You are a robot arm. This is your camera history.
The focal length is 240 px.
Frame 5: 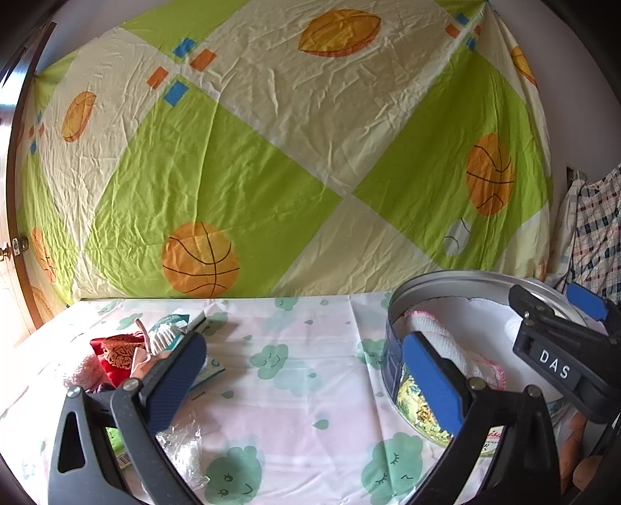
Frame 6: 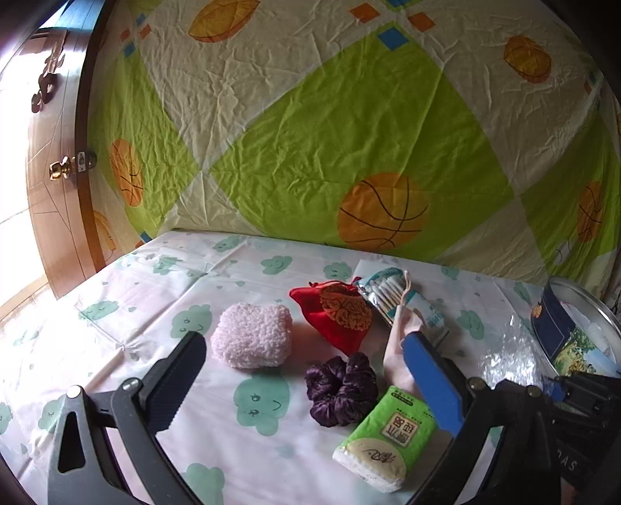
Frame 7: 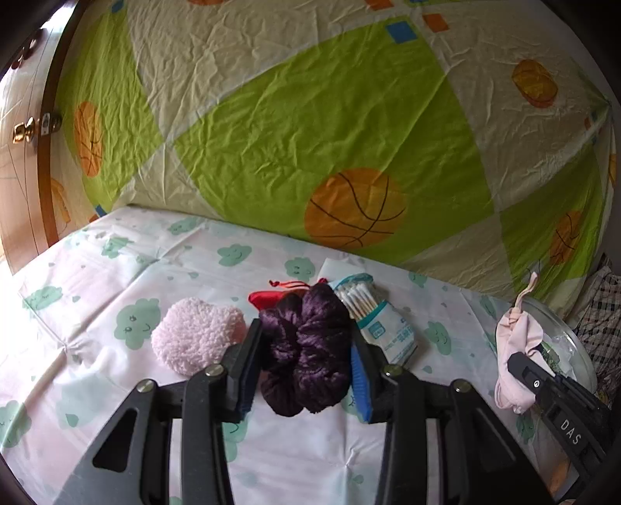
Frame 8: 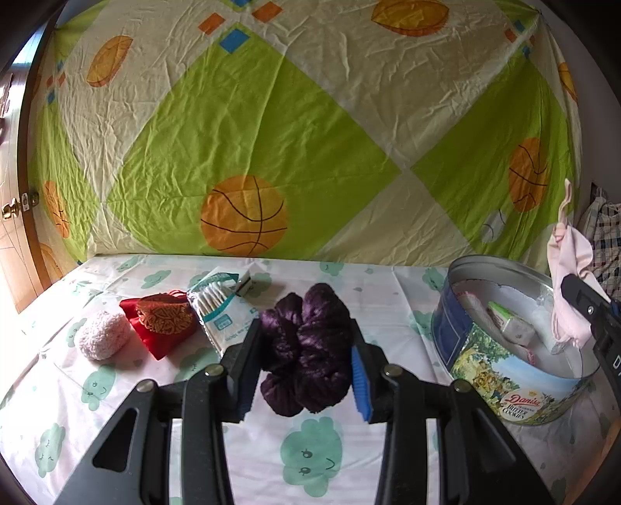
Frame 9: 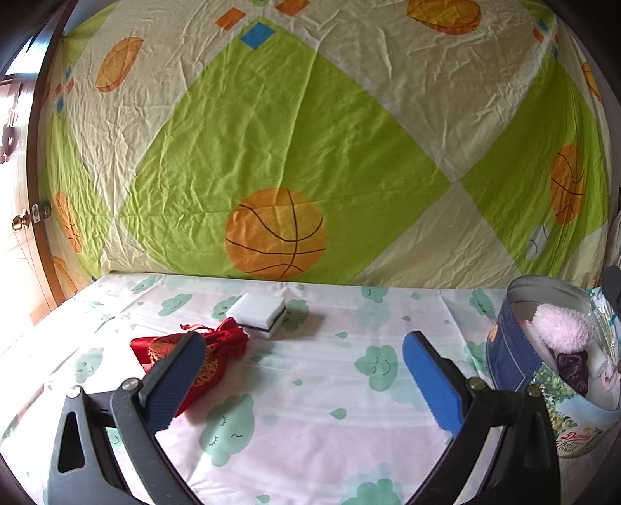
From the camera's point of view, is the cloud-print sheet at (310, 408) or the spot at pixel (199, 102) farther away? The spot at pixel (199, 102)
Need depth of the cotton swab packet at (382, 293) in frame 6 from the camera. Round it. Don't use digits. Twenty-five centimetres
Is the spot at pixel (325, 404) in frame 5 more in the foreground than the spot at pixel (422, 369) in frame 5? Nope
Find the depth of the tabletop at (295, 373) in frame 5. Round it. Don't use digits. Twenty-four centimetres
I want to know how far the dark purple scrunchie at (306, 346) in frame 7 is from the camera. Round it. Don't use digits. Ten centimetres
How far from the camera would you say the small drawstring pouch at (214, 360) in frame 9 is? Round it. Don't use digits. Twenty centimetres
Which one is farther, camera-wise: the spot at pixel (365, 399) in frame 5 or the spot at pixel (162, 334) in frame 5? The spot at pixel (162, 334) in frame 5
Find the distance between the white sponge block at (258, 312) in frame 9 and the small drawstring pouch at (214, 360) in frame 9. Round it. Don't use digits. Eight centimetres
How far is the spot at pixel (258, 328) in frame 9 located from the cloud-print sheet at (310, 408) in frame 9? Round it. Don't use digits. Eleven centimetres
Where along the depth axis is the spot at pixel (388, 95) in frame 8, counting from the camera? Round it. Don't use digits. Twenty-six centimetres
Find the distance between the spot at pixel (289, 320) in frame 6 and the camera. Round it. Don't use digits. Twenty-two centimetres
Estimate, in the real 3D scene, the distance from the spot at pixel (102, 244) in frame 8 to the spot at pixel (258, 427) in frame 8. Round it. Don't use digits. Fifty-three centimetres
